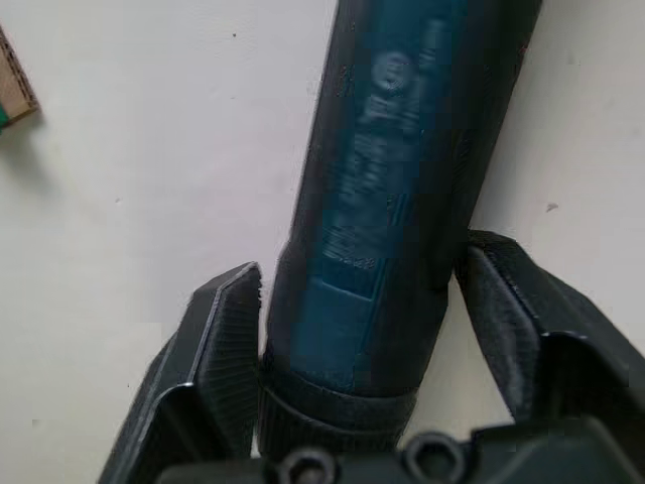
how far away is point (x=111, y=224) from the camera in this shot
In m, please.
about 0.116 m
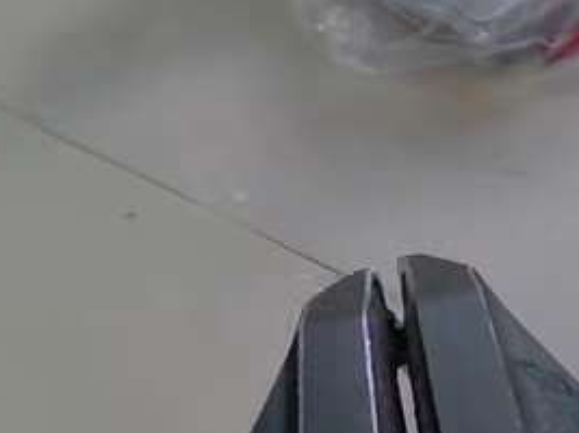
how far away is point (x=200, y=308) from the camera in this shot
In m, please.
about 0.215 m
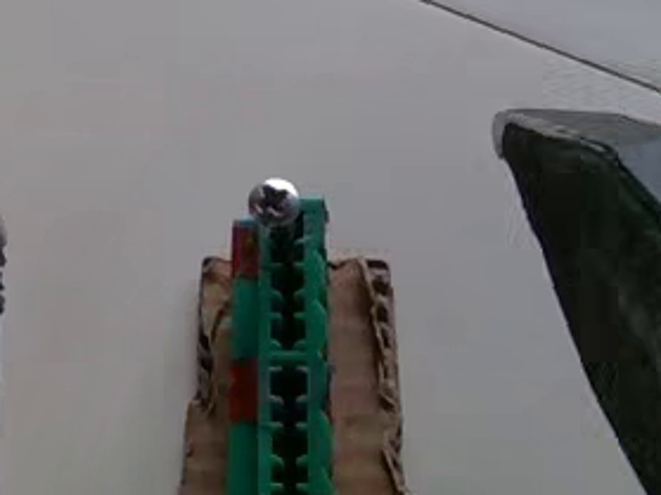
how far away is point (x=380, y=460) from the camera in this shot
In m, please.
about 0.109 m
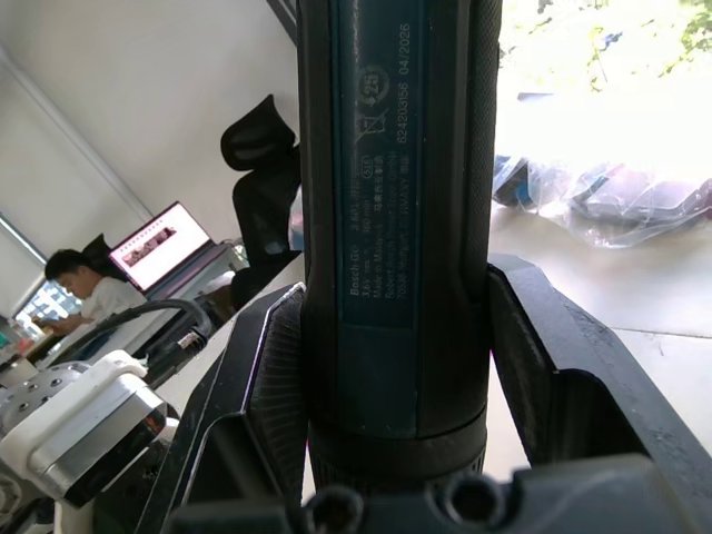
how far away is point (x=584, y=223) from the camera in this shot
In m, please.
about 0.314 m
